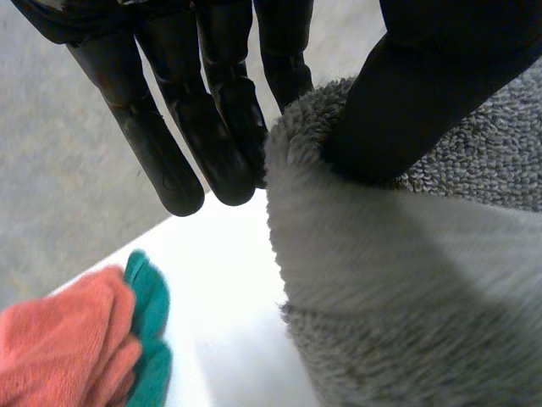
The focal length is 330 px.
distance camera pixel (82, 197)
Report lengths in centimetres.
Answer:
About 57.1 cm
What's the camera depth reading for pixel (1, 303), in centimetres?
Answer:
About 55.7 cm
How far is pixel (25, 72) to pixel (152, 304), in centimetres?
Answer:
About 41.9 cm
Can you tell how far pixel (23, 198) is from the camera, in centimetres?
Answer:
About 53.4 cm
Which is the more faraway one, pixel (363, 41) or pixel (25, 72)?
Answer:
Pixel (363, 41)
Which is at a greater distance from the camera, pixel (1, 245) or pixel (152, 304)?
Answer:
Pixel (1, 245)
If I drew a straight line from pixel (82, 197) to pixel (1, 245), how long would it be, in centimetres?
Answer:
About 14.3 cm
